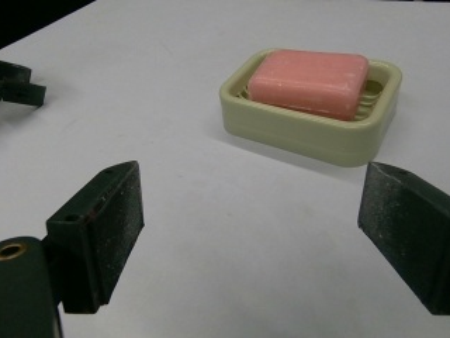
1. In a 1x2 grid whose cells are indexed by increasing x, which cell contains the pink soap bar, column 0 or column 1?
column 1
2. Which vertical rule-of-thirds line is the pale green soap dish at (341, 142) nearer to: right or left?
right
